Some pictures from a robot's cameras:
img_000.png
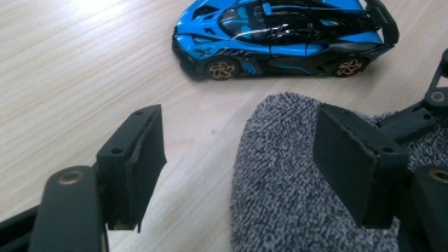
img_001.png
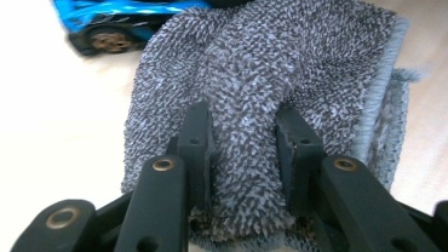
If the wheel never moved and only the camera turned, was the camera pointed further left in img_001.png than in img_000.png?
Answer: No.
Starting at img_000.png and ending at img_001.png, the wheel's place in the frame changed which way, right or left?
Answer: Left.
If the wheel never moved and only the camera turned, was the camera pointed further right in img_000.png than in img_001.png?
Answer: No.
